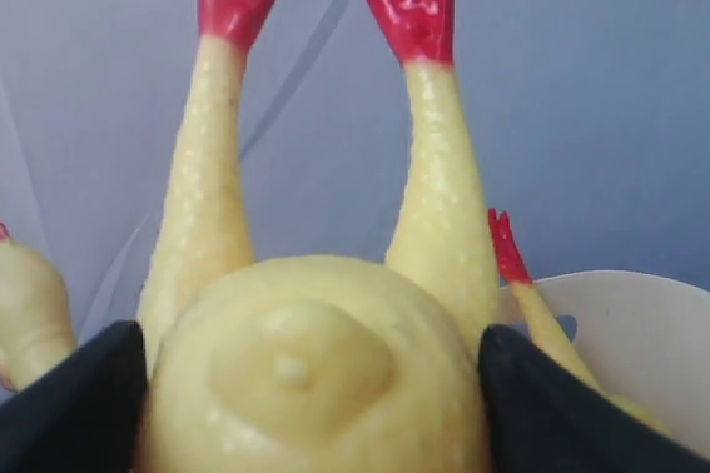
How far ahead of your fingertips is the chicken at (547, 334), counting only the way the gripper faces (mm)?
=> 195 mm.
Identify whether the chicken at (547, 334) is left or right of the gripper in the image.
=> Right.
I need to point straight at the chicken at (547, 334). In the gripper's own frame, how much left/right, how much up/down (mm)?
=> Right: 131 mm; down: 118 mm.
